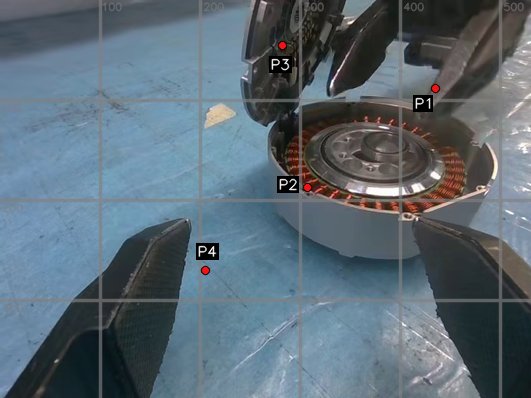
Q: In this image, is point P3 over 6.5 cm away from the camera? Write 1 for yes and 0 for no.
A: 1
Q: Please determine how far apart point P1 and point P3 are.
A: Roughly 6.4 cm
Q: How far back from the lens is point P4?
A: Roughly 13.4 cm
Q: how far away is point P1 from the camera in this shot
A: Roughly 12.9 cm
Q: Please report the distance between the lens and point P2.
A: Roughly 13.2 cm
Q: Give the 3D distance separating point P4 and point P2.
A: Roughly 5.4 cm
